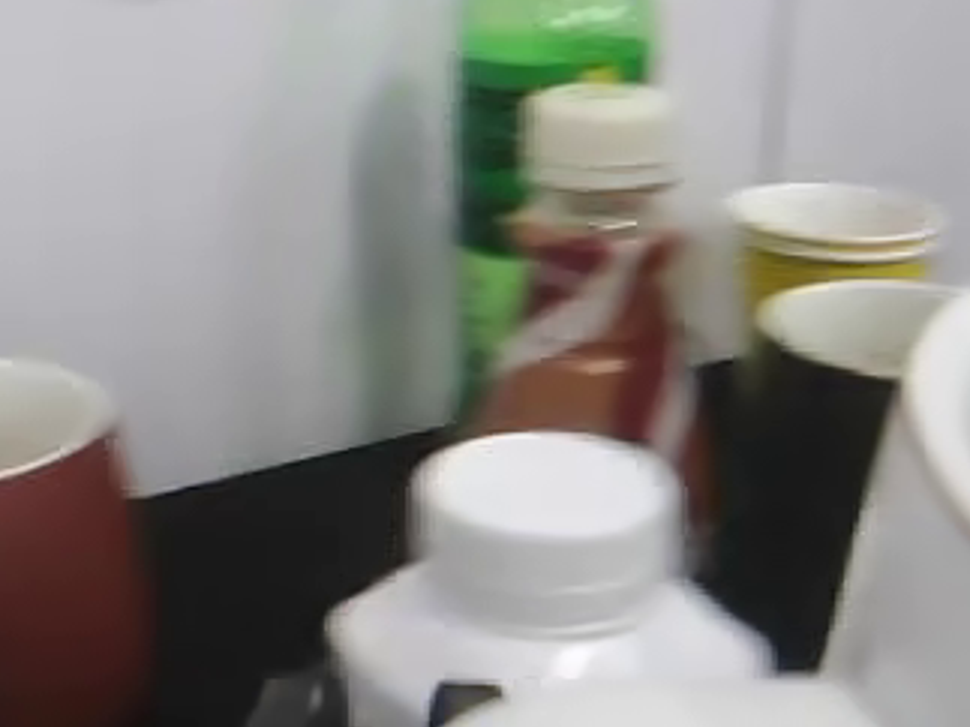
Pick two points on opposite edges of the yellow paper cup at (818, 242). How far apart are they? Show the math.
True span: about 6.9 cm
Opposite edges: (743, 255), (941, 222)
Apparent span = sqrt((941 - 743)^2 + (255 - 222)^2) = 201 px
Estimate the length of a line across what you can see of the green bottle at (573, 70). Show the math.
True span: about 5.4 cm
Opposite edges: (460, 68), (649, 73)
Apparent span = sqrt((649 - 460)^2 + (73 - 68)^2) = 189 px
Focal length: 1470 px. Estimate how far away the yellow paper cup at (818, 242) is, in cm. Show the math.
Distance = focal length * true span / apparent span = 1470 * 6.9 / 201 = 50.5 cm
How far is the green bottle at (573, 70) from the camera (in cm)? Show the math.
Distance = focal length * true span / apparent span = 1470 * 5.4 / 189 = 42.0 cm
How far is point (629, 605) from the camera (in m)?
0.221
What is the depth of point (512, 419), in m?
0.330
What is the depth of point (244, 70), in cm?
45.5
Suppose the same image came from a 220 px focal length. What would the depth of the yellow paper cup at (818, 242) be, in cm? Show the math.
Distance = focal length * true span / apparent span = 220 * 6.9 / 201 = 7.6 cm
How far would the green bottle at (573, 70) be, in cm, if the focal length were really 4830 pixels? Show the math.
Distance = focal length * true span / apparent span = 4830 * 5.4 / 189 = 138.0 cm
